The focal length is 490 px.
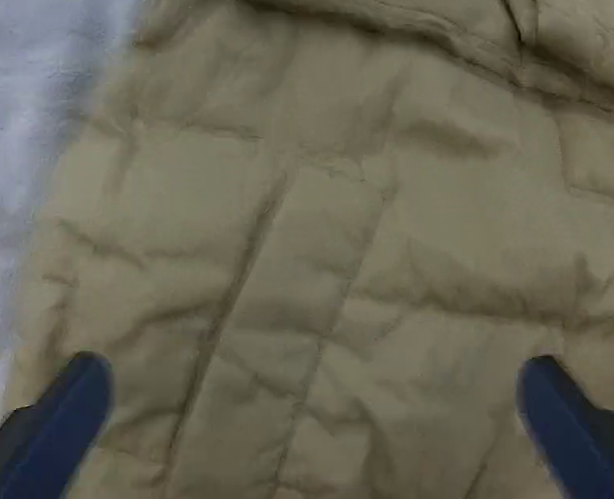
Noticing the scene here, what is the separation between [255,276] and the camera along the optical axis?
17.7 cm

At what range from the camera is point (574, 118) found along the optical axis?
215mm

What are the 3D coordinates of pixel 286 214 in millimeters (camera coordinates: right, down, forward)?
(-8, -13, 183)

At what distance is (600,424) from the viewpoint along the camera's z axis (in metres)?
0.08

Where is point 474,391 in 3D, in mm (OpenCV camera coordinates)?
(65, 56, 180)

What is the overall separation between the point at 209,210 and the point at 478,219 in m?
0.11

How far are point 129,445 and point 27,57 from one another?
188 millimetres

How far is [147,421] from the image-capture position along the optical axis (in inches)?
6.50

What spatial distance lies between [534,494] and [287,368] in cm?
12.5

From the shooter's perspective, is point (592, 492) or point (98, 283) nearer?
point (592, 492)

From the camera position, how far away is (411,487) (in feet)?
0.57

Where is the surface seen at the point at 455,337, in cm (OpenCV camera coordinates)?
(5.7, 3.4, 18.2)

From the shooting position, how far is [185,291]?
0.566ft

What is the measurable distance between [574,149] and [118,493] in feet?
0.82

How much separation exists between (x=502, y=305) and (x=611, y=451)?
0.12m

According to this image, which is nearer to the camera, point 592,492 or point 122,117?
point 592,492

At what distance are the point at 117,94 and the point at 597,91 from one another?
23.3 cm

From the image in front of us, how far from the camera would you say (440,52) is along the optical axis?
0.20 metres

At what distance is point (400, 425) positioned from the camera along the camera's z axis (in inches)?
6.89

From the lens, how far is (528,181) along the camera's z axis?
20.0 centimetres
